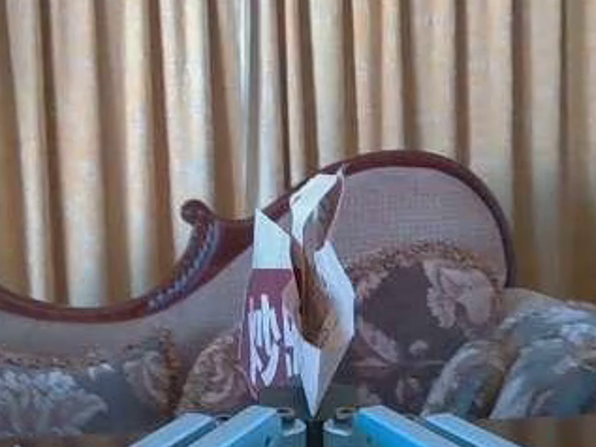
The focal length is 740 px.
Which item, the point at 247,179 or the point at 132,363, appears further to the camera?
the point at 247,179

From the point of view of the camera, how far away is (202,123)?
2.339m

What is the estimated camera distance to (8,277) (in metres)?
2.351

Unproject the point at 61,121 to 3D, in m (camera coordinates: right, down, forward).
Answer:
(-0.760, -0.329, 2.332)

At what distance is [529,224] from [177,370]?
137.8cm

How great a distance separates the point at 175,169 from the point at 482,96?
103.7cm

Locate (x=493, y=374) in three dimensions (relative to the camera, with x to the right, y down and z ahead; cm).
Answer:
(34.2, 26.6, 130.3)

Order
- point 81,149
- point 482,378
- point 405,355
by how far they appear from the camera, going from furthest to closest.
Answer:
1. point 81,149
2. point 405,355
3. point 482,378

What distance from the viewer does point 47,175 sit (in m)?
2.341

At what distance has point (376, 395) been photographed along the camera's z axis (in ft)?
5.159

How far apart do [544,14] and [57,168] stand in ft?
5.485

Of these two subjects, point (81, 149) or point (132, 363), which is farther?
point (81, 149)

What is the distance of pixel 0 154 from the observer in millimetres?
2332

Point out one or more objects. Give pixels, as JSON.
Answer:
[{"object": "crumpled red-and-white wrapper", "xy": [294, 295]}]

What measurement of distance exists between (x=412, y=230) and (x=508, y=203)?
31.07 inches

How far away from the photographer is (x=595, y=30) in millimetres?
2475

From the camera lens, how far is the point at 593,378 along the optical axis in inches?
41.17

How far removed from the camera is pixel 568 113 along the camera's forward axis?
249.9 cm
